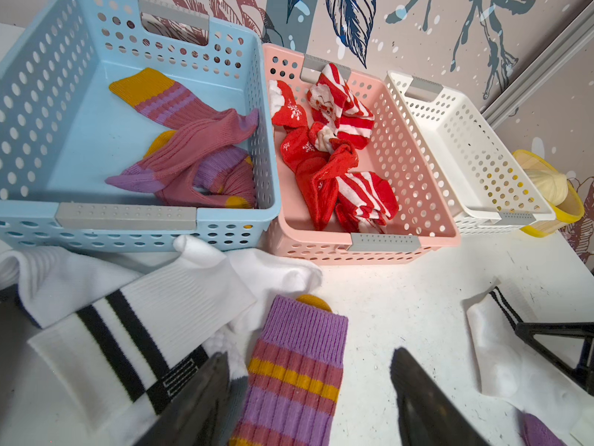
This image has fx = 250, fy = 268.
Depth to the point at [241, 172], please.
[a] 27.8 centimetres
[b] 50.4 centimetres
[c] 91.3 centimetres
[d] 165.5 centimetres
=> [a]
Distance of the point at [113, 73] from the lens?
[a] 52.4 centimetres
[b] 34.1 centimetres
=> [b]
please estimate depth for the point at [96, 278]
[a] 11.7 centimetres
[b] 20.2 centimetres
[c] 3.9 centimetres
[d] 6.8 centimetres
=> [b]
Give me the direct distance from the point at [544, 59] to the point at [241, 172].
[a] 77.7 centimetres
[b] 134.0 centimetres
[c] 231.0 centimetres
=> [a]
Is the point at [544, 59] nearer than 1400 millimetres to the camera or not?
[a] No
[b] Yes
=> [b]
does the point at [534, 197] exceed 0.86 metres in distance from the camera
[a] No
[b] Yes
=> [a]
